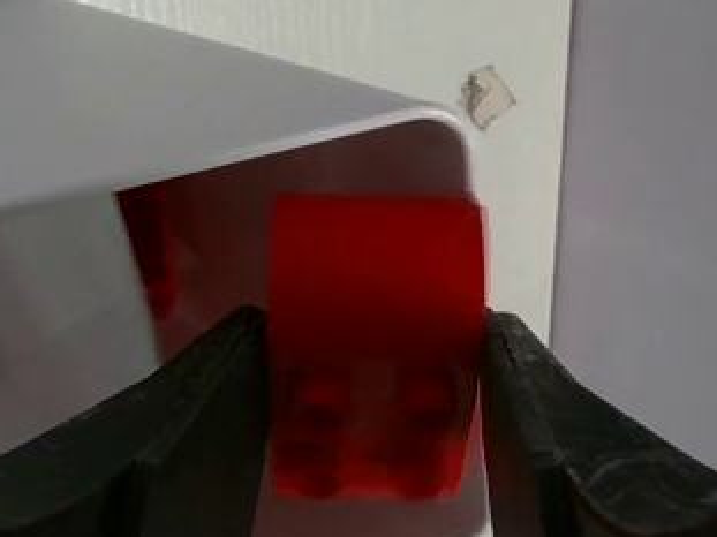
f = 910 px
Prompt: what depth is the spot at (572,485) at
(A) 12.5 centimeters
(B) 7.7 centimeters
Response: (B)

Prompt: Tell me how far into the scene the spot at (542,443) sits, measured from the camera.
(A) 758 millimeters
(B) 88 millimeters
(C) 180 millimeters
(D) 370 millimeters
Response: (B)

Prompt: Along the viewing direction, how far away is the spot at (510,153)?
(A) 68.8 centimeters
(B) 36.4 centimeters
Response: (B)

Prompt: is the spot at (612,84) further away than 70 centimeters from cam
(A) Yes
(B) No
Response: (B)

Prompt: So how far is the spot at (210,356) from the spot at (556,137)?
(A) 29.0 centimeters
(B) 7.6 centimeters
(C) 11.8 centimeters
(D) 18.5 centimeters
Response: (A)

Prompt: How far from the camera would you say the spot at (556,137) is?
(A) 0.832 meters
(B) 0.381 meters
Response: (B)

